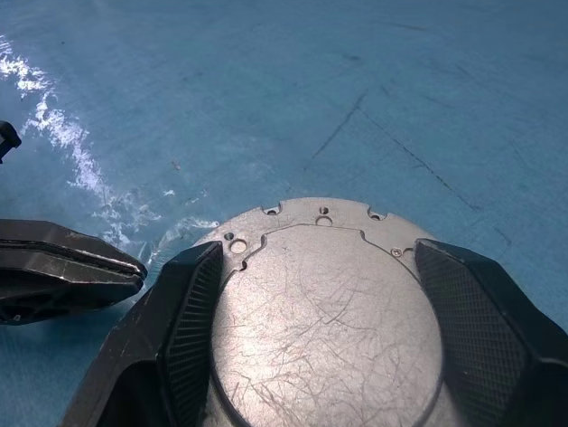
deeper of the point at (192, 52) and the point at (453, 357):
point at (192, 52)
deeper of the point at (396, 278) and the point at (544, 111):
point at (544, 111)
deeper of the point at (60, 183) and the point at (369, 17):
point at (369, 17)
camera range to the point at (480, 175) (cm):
17.7
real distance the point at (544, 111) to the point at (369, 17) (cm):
15.7
